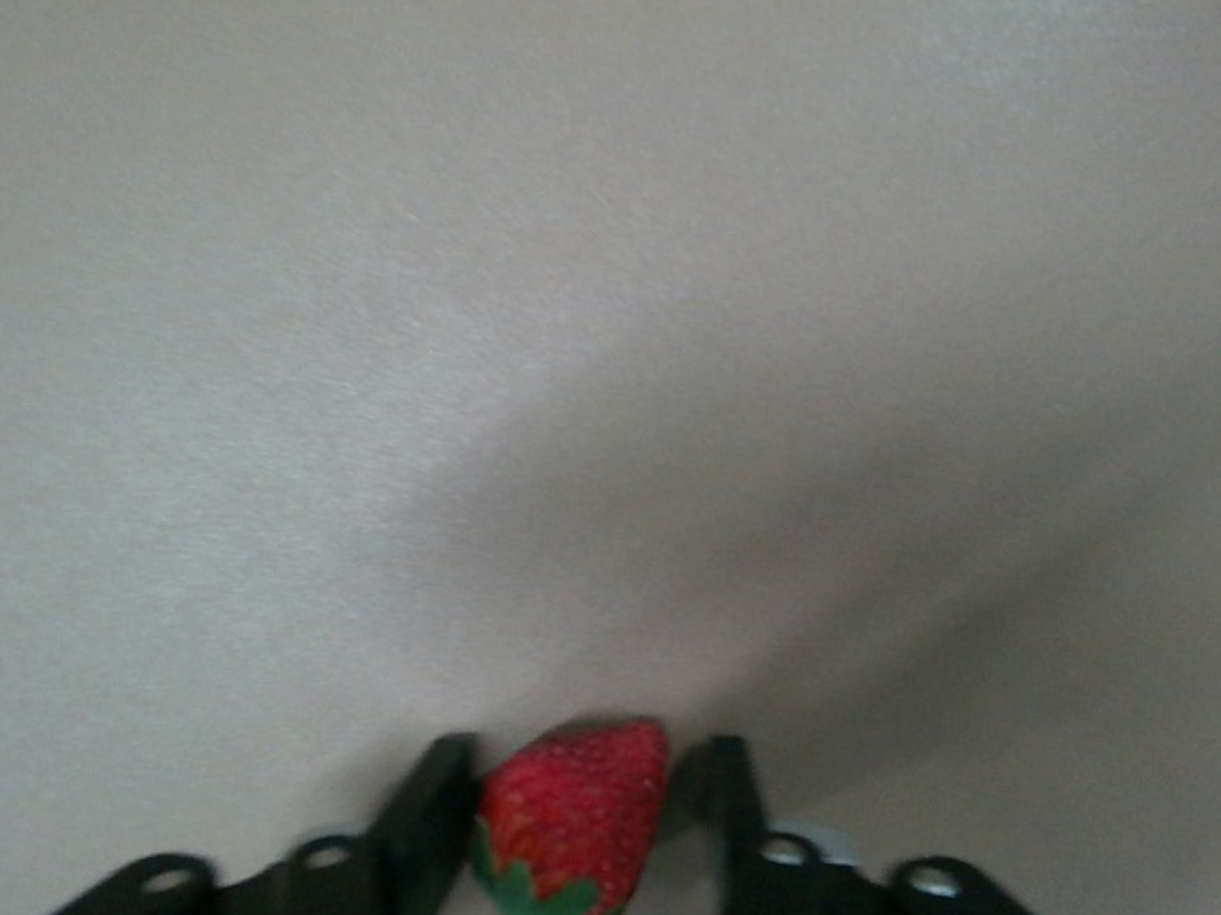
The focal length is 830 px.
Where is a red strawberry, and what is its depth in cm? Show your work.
Position in the image: (573, 806)
Endpoints: (478, 813), (651, 840)
Size in pixels = √((651 - 478)² + (840 - 813)²) = 175 px
Real size ≈ 2.8 cm
Distance from the camera = focal length · real size / size in pixels = 830 · 2.8 / 175 = 13.3 cm
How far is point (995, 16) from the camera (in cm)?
15.3
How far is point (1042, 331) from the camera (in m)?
0.154
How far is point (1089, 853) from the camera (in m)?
0.156
